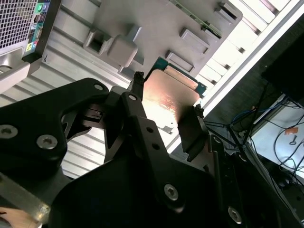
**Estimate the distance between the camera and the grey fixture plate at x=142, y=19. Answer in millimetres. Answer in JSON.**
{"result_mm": 329}

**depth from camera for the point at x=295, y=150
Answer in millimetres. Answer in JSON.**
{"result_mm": 1453}

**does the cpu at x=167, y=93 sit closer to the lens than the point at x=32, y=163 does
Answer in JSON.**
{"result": false}

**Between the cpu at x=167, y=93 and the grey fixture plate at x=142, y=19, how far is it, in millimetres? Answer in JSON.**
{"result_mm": 240}

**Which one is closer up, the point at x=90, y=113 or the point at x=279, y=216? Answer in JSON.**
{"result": "point at x=279, y=216"}

